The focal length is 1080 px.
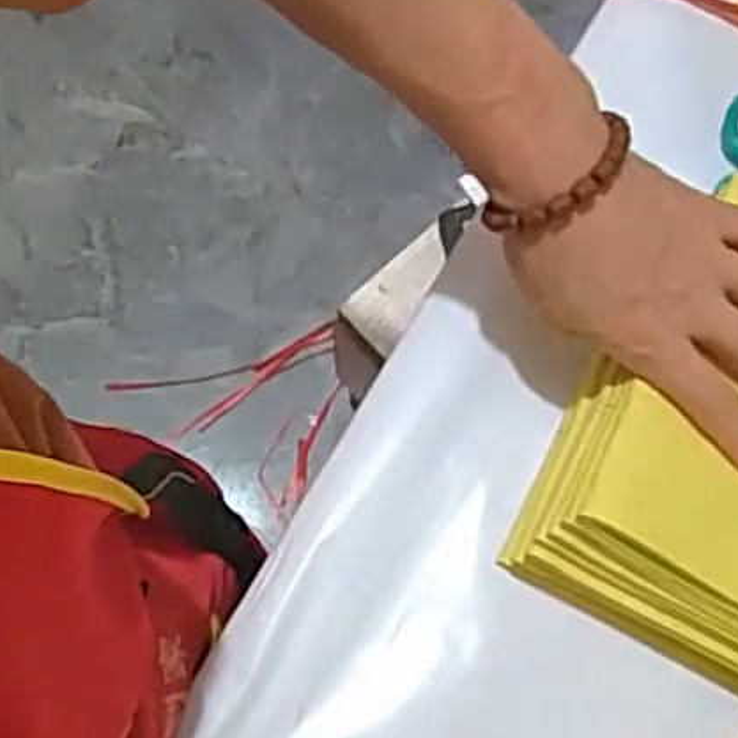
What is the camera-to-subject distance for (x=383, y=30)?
346 mm

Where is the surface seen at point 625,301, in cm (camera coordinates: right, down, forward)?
(9.2, -2.4, 39.6)

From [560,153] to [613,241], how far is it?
3.7 centimetres

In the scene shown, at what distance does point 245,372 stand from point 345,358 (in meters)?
0.703

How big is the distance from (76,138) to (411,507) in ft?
3.773

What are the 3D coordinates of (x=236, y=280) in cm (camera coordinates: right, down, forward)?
(-17.7, -11.5, 142.9)

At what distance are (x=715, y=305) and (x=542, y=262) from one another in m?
0.069

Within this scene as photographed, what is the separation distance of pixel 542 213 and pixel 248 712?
224 mm

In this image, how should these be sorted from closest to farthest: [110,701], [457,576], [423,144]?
[110,701]
[457,576]
[423,144]

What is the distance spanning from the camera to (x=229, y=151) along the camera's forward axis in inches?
58.11

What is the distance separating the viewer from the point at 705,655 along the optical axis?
43.3 cm

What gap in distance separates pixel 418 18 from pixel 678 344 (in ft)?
0.514

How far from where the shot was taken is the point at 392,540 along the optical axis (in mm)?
455

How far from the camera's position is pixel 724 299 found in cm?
41.1

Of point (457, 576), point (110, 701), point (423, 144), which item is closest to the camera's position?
point (110, 701)

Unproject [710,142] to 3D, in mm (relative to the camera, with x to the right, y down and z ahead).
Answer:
(169, -112, 556)

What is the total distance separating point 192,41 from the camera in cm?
154.1

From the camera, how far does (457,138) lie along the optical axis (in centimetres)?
37.6

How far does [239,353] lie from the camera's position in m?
1.410

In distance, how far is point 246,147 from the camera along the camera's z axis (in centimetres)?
148.3

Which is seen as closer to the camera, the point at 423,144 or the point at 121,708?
the point at 121,708

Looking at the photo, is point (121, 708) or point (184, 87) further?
point (184, 87)
